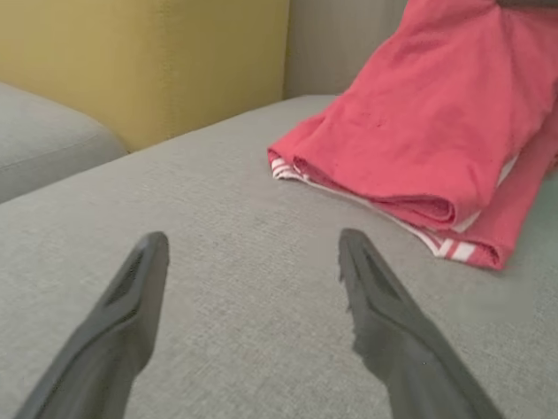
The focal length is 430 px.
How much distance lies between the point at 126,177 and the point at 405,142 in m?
0.214

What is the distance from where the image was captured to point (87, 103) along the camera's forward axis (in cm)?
65.3

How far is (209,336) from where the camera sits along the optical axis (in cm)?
19.2

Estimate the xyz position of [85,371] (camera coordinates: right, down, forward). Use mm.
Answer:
(-30, 25, 65)

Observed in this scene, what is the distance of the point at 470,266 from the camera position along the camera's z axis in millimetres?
263

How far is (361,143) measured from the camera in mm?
324

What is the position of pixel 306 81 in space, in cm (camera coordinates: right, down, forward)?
(4.9, -23.1, 78.1)

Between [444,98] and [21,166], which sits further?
[21,166]

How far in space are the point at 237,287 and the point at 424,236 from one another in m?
0.128

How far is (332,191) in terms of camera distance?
326 millimetres

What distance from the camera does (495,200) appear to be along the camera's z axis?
0.956 ft

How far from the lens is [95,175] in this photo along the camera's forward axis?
348mm

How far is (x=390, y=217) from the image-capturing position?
30.1 centimetres

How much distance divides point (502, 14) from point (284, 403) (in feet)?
0.985

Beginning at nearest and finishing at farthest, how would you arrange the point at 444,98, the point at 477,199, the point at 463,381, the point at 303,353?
the point at 463,381 → the point at 303,353 → the point at 477,199 → the point at 444,98

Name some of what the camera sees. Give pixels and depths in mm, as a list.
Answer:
- garment (445,126): 302 mm
- yellow backrest (83,3): 589 mm
- grey sofa cushion (216,401): 164 mm

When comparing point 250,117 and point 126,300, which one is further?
point 250,117
